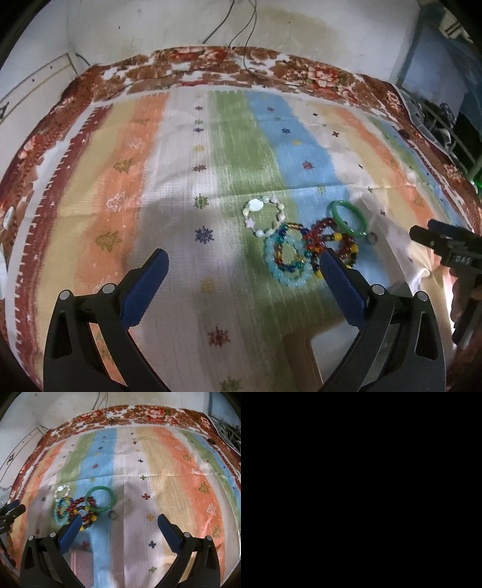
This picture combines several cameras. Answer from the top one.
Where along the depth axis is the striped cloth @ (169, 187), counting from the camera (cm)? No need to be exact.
25 centimeters from the camera.
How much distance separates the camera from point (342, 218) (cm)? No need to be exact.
Roughly 27 centimeters.
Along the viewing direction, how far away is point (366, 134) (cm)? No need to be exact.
47 centimeters.
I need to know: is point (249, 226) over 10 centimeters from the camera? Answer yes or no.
Yes.
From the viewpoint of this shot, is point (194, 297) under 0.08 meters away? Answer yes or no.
No.
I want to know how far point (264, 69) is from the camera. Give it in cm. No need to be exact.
Somewhere near 66 centimeters.
